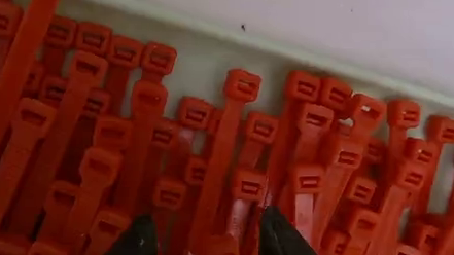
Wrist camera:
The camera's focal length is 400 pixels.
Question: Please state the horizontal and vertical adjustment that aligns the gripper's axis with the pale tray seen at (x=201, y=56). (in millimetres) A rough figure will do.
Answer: left 2 millimeters and up 28 millimeters

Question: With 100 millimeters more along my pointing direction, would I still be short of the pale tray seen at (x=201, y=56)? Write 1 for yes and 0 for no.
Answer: 0

